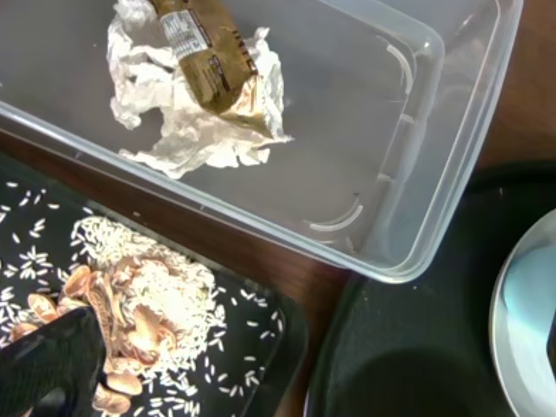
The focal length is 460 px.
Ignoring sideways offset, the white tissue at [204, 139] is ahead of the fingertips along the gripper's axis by 17.2 cm.
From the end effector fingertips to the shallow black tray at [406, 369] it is 24.1 cm.
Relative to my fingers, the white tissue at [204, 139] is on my left.
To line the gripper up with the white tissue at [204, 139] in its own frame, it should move 7.1 cm left and 3.0 cm down.
